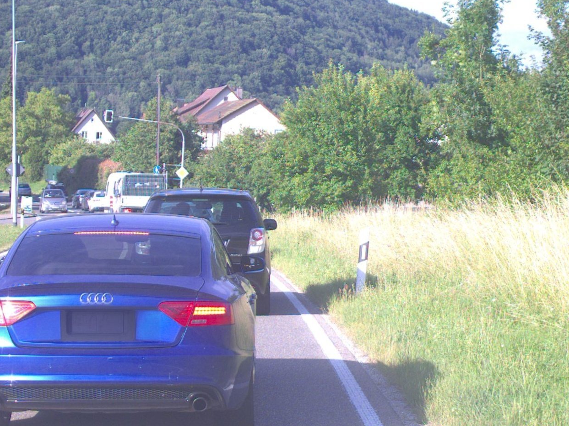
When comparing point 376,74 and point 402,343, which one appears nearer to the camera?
point 402,343

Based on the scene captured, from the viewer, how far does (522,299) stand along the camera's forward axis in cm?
1824

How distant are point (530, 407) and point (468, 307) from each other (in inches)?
283

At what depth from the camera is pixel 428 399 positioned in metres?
11.4

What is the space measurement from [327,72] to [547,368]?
5230 centimetres

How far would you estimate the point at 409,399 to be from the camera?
1199 centimetres

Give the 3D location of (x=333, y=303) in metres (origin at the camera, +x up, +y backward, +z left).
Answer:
(-1.24, -21.72, -0.67)

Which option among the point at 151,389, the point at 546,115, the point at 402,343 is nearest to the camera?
the point at 151,389

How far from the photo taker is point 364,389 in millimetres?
12407

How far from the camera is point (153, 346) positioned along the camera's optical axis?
892cm

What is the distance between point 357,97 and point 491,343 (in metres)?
49.0

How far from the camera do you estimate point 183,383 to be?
8850mm

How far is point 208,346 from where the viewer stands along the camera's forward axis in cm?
896

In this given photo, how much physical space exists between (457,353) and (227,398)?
4824mm

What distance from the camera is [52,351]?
8.91 m

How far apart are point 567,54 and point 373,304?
35.8 ft

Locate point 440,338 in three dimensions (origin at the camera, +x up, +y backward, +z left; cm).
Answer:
(-114, -1435, -143)

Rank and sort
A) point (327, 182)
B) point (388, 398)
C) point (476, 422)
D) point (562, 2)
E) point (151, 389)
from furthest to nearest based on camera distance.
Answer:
point (327, 182) → point (562, 2) → point (388, 398) → point (476, 422) → point (151, 389)

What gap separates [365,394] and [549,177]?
2036cm

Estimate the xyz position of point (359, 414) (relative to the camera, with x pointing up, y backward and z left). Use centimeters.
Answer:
(-141, -1097, -53)

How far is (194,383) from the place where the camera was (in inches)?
349

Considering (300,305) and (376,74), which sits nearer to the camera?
(300,305)

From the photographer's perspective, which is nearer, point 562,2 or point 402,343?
point 402,343
